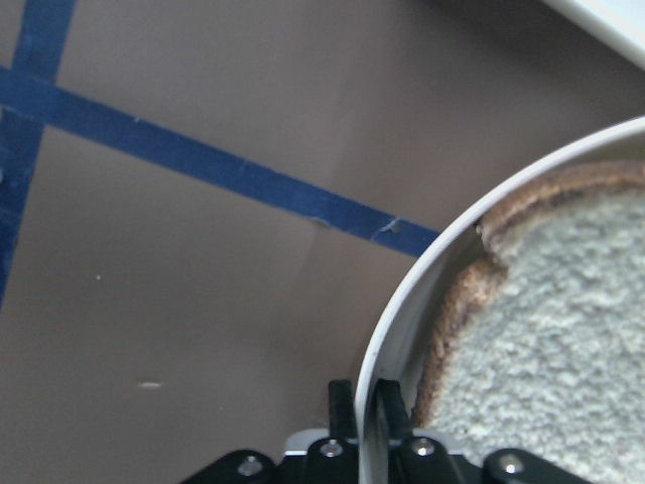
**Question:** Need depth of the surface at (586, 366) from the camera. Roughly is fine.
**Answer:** Approximately 165 mm.

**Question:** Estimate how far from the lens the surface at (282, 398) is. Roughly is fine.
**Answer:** 180 mm.

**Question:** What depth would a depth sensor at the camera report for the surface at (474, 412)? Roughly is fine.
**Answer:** 165 mm from the camera.

